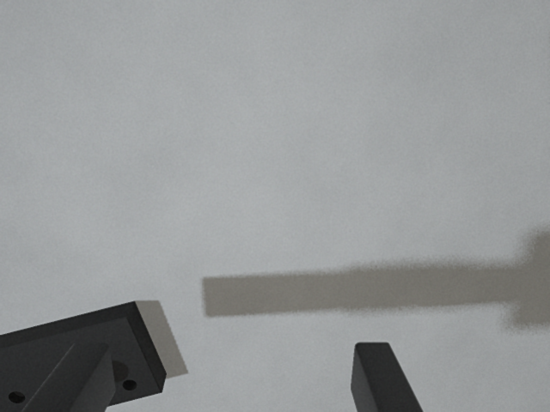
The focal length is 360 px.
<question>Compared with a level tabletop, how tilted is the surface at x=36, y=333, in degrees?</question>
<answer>Approximately 90°</answer>
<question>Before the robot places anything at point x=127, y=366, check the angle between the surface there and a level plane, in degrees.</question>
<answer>Approximately 0°</answer>
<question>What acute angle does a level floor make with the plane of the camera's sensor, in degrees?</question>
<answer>Approximately 20°</answer>
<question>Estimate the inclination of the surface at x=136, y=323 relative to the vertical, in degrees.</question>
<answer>Approximately 1°</answer>
